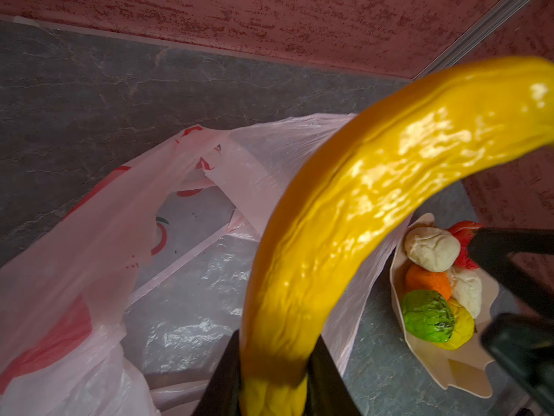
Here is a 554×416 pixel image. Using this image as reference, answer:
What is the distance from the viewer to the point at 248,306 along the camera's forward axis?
0.211ft

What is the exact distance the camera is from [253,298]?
0.063 m

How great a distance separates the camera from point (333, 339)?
0.240m

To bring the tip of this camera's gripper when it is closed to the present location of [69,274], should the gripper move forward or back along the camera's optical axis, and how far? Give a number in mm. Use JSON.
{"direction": "forward", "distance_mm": 25}

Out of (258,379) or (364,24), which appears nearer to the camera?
(258,379)

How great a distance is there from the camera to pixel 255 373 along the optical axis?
67 millimetres

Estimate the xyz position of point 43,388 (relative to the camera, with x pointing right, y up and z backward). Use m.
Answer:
(-0.135, -0.097, -0.133)

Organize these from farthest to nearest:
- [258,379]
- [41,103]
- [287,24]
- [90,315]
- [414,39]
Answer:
1. [414,39]
2. [287,24]
3. [41,103]
4. [90,315]
5. [258,379]

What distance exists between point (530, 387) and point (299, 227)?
0.293 feet

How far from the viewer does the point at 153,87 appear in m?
0.344

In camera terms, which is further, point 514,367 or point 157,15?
point 157,15

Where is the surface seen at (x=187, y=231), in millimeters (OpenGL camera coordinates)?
(-116, -28, -302)

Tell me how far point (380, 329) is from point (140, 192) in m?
0.392

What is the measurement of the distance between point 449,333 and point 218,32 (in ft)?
1.854

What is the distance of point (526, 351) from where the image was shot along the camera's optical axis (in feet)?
0.243

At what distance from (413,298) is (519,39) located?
634 millimetres

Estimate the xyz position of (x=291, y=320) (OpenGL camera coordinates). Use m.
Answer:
(0.004, -0.028, -0.063)

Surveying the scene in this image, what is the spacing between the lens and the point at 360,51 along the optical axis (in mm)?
549

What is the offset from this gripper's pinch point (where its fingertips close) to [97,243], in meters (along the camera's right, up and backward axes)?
(-0.097, 0.032, -0.034)

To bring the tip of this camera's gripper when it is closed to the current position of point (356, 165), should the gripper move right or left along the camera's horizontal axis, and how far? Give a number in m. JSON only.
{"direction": "right", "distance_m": 0.020}

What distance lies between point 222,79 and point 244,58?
0.238 ft

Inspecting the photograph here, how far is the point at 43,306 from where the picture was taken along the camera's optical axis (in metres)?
0.112

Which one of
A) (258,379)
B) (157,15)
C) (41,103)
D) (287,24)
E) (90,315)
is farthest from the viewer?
(287,24)

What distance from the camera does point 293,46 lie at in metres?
0.482

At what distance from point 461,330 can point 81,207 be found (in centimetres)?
48.0

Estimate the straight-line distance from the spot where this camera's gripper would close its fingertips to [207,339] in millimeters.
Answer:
218

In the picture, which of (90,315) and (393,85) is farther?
(393,85)
